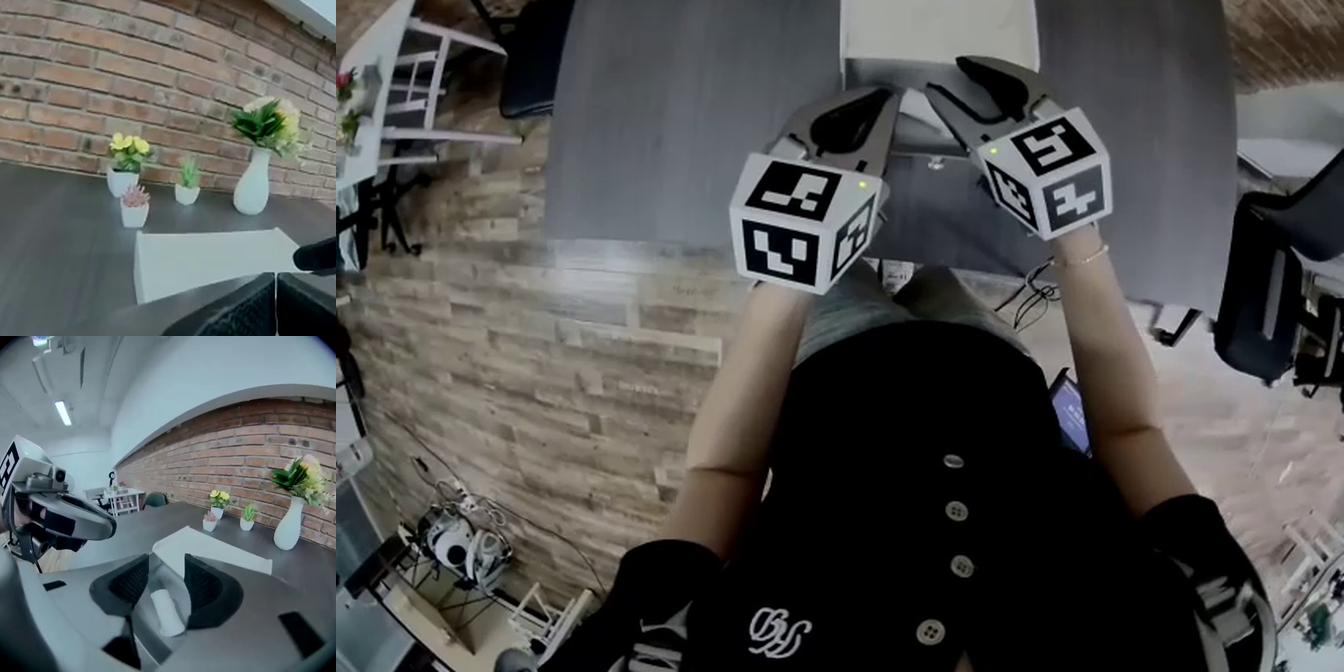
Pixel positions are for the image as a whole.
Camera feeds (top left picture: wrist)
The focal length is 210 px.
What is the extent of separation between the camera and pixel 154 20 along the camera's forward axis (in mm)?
587

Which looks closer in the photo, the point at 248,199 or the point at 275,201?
the point at 248,199

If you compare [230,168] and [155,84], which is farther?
[230,168]

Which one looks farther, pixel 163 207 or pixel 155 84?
pixel 155 84

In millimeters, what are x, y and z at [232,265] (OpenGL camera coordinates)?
(74, -129, -259)

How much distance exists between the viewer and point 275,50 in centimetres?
61.9

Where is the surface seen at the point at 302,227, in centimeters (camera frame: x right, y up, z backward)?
(37.3, -18.1, -51.9)

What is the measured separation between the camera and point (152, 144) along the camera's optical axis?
2.261ft

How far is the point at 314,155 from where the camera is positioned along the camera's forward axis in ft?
2.416

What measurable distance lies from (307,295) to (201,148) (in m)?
0.653

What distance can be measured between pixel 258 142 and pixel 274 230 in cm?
26.2

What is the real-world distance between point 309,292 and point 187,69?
2.190 feet

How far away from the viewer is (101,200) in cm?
55.9

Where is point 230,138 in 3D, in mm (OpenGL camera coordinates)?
(202, 102, -699)

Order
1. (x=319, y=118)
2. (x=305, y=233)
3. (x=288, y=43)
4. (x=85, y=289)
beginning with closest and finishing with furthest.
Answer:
(x=85, y=289) < (x=305, y=233) < (x=288, y=43) < (x=319, y=118)

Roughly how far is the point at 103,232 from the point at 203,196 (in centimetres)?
33.3

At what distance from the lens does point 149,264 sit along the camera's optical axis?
24.8cm

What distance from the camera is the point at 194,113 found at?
67.2cm

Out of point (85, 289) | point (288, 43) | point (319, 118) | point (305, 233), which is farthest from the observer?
point (319, 118)

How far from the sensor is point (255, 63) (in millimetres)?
631

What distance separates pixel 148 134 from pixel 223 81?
0.931ft

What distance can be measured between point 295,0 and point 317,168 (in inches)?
25.99

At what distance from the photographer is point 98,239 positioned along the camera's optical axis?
41.1cm
